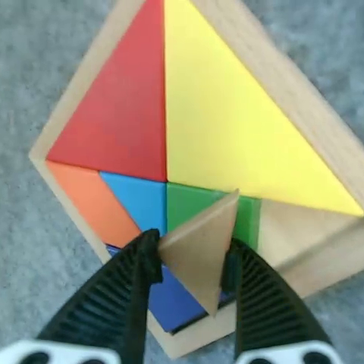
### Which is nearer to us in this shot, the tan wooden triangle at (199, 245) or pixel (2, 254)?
the tan wooden triangle at (199, 245)

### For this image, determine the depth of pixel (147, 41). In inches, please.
4.7 in

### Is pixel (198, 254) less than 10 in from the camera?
yes

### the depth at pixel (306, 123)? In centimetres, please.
9.8 cm

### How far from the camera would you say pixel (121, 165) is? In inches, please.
5.5 in

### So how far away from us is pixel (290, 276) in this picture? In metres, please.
0.114 m

